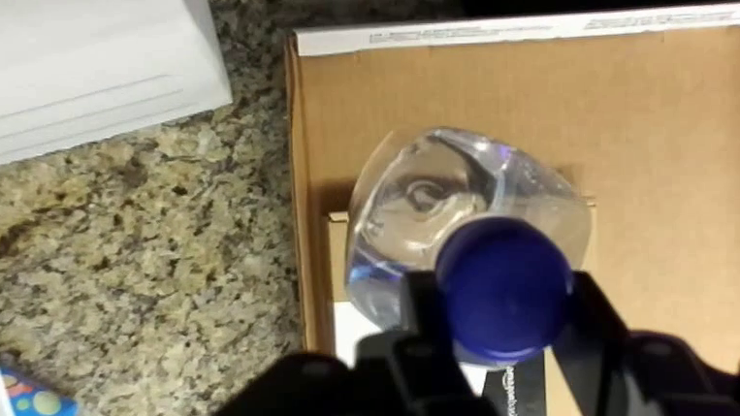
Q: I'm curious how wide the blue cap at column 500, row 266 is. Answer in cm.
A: I'd say 3 centimetres.
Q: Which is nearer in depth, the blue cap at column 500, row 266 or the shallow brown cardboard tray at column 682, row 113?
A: Pretty sure it's the blue cap.
